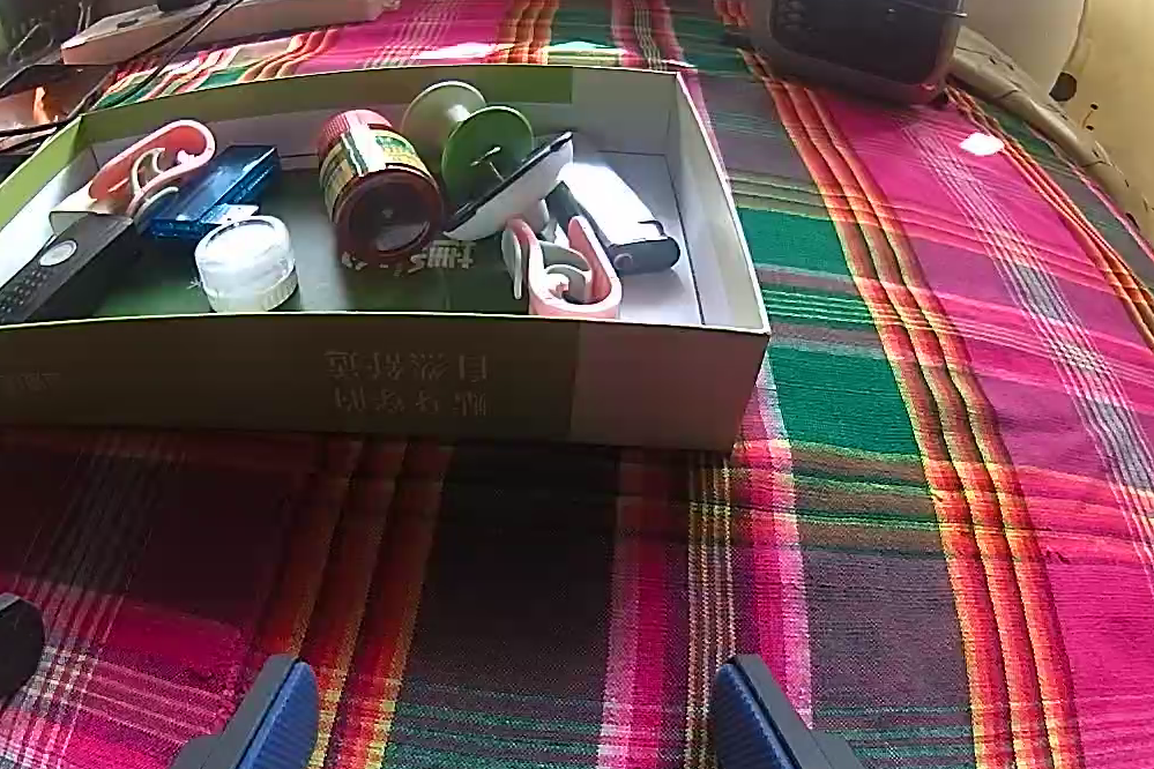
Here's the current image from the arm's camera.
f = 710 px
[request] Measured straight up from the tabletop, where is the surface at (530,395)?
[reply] 1.6 centimetres.
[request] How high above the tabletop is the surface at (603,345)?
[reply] 3.1 centimetres.
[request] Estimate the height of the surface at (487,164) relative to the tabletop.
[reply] 2.2 centimetres.
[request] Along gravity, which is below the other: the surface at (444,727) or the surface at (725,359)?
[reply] The surface at (444,727).
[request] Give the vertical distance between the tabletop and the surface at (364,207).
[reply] 2.3 centimetres.
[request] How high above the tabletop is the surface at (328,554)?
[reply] 0.0 centimetres.
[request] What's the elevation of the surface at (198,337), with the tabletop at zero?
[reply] 3.3 centimetres.
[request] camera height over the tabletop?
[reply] 12.0 centimetres.
